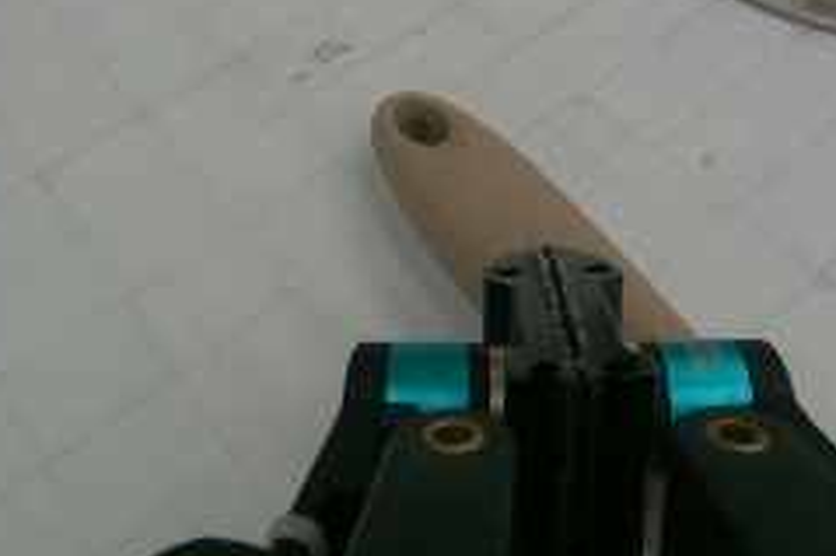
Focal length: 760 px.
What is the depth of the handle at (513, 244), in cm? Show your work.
Physical span: about 2.0 cm
Edge pixels: (465, 293), (561, 197)
Span in pixels = sqrt((561 - 465)^2 + (293 - 197)^2) = 136 px
Distance = focal length * physical span / span in pixels = 760 * 2.0 / 136 = 11.2 cm
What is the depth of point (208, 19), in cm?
17.4
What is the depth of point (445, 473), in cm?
6.2
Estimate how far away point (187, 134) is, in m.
0.155
